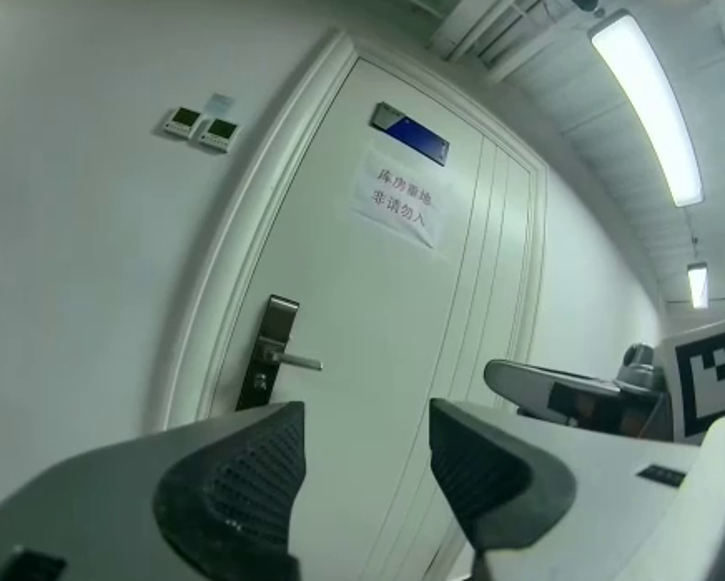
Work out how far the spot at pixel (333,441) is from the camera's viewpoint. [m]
0.603m.
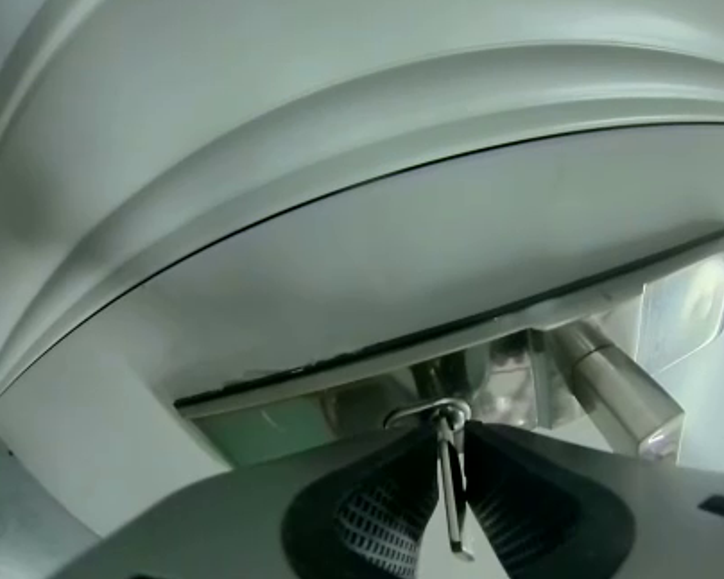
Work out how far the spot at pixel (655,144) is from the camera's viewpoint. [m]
0.059m.
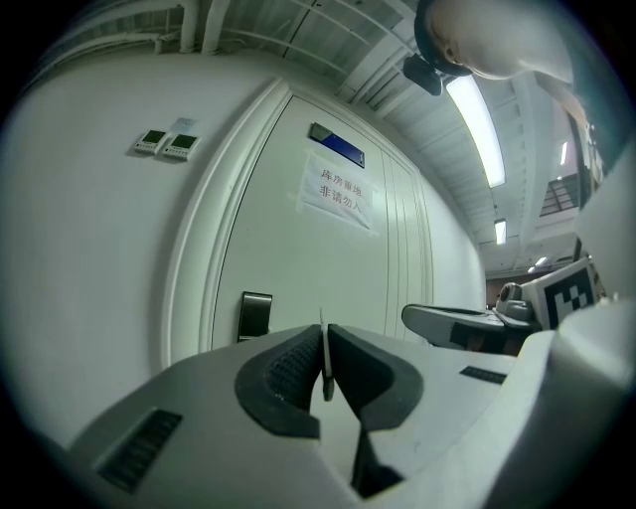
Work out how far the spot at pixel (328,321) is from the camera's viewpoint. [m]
0.414m.
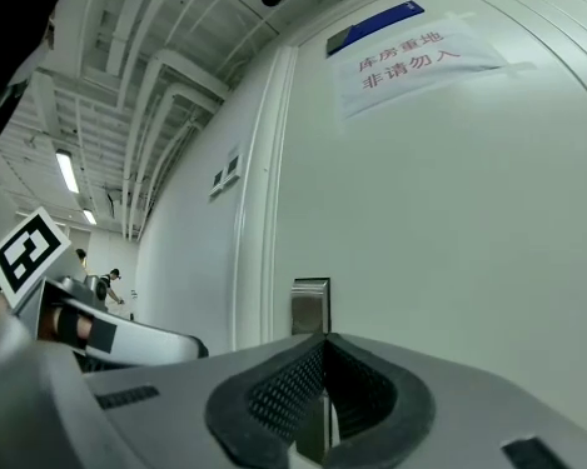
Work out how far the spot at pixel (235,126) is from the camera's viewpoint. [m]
0.722m.
